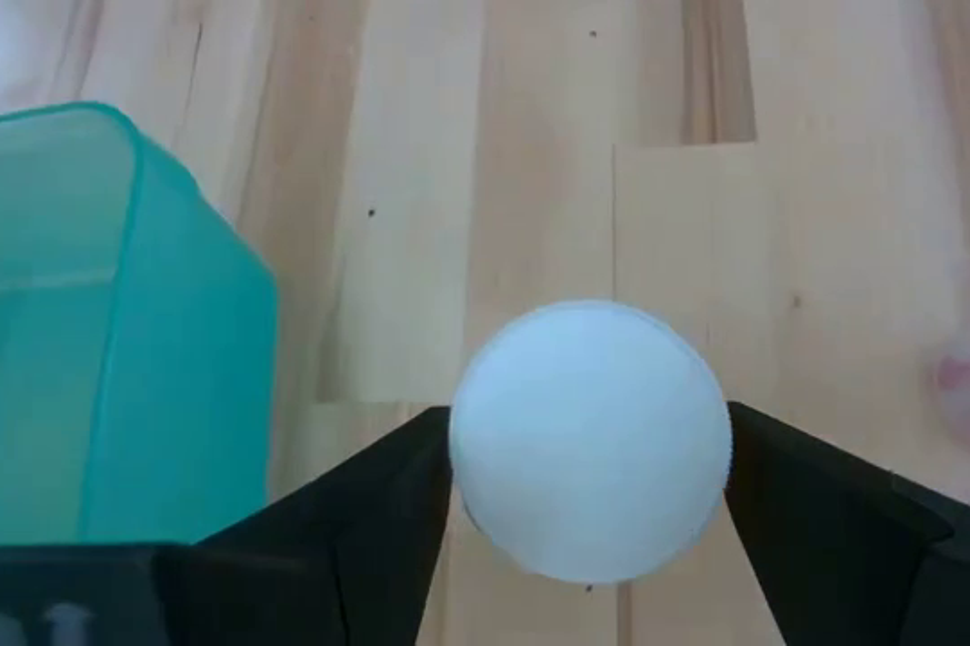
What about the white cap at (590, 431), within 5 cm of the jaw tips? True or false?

true

